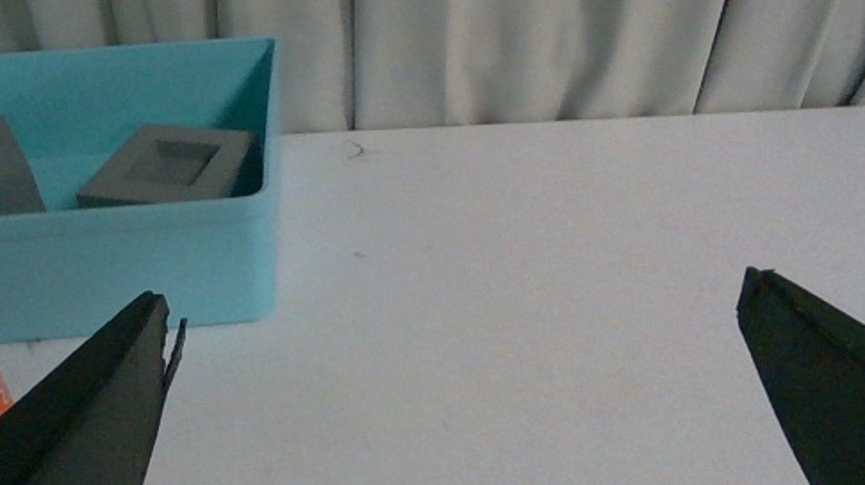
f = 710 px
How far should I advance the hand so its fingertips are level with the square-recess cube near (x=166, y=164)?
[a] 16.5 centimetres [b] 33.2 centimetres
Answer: b
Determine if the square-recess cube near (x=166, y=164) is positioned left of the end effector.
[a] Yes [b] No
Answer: a
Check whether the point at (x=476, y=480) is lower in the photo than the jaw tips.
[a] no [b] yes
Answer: b
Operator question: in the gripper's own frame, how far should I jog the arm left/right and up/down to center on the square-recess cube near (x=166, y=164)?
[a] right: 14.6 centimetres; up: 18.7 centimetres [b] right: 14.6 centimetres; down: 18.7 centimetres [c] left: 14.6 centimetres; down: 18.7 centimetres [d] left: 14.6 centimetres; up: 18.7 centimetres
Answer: c
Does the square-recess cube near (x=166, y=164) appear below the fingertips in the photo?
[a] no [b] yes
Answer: a
